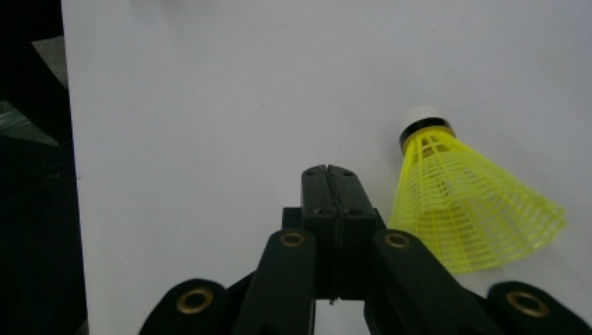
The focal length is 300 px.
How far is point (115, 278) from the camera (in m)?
0.166
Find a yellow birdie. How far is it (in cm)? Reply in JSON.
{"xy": [467, 210], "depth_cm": 14.9}
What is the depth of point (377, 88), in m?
0.192
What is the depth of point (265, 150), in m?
0.185
